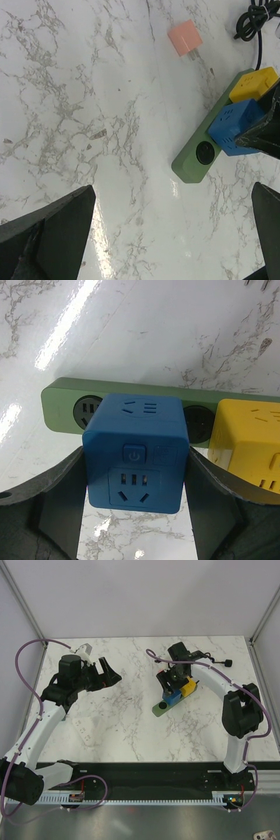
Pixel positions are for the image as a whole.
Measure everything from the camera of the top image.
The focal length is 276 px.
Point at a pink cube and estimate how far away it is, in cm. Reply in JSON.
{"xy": [184, 38], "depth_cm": 42.3}
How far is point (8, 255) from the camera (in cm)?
7.3
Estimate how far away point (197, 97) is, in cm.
46.5
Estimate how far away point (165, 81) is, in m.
0.43
